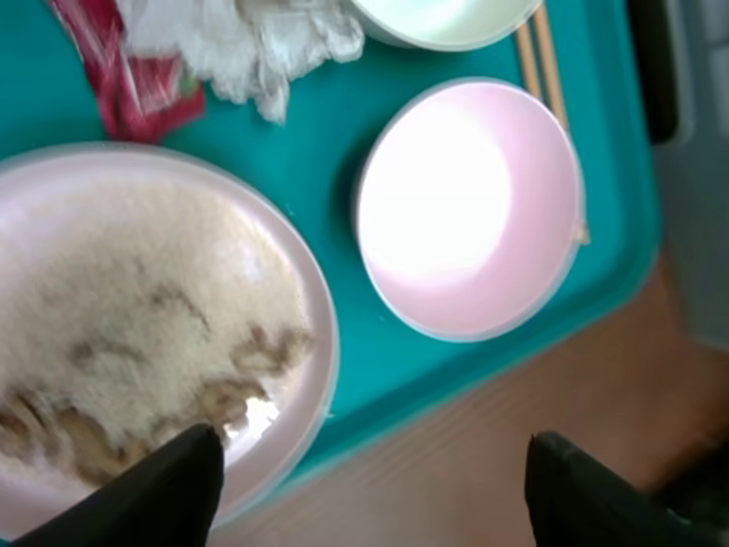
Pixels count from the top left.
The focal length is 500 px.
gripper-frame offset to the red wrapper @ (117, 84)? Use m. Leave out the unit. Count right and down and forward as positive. (-0.101, -0.055, 0.134)
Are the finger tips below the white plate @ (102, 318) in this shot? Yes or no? yes
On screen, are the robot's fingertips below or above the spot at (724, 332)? below
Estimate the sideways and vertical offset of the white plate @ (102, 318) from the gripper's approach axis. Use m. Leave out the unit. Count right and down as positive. (-0.121, 0.041)
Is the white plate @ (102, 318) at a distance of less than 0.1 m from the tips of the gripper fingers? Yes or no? no
